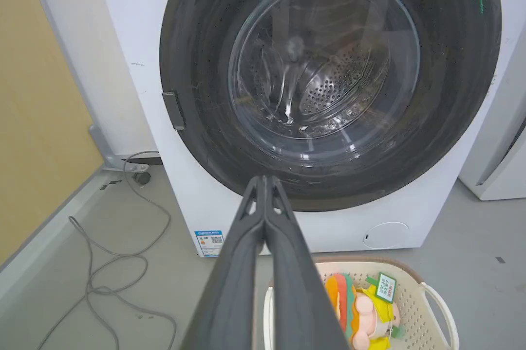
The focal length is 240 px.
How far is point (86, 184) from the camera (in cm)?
92.1
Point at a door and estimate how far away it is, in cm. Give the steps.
Position in the image: (194, 73)
Edge pixels: (166, 105), (479, 105)
Span in the image = 479 - 166 = 313 px
Physical span ~ 47.9 cm
Depth = focal length * physical span / span in the image = 240 * 47.9 / 313 = 36.7 cm
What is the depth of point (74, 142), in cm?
86.5
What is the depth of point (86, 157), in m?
0.923
